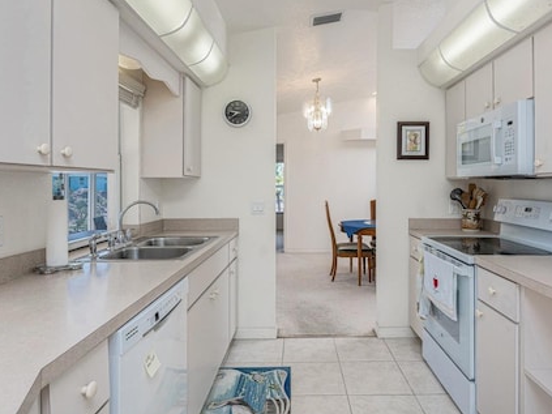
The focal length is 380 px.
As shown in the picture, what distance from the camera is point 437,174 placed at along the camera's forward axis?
3.17 m

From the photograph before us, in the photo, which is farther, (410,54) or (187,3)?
(410,54)

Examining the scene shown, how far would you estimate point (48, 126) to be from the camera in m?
1.28

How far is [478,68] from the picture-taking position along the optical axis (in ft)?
8.09

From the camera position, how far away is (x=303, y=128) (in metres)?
7.24

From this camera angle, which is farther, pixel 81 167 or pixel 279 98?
pixel 279 98

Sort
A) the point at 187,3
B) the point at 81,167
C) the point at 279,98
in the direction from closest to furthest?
the point at 81,167, the point at 187,3, the point at 279,98

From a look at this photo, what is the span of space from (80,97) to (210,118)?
190 centimetres

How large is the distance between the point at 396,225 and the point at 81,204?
92.8 inches

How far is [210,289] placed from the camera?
2.34 m

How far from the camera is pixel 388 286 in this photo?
3.28 meters

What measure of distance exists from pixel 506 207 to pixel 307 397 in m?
1.82

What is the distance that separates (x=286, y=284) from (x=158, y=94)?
3.16 metres

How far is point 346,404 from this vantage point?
2342 millimetres

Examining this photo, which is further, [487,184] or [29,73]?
[487,184]

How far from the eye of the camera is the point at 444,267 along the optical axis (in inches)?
88.5

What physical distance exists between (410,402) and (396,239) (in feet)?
4.26

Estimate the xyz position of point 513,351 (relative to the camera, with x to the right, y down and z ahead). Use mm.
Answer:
(1063, 643, 1669)

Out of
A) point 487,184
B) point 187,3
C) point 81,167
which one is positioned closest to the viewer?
point 81,167

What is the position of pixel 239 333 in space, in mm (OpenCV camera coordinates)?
(-298, 1075, 3390)

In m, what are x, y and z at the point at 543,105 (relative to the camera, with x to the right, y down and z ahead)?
(1.33, -0.51, 1.76)

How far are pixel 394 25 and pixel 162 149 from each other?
2.18 metres

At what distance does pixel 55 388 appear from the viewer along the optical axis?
0.92 metres
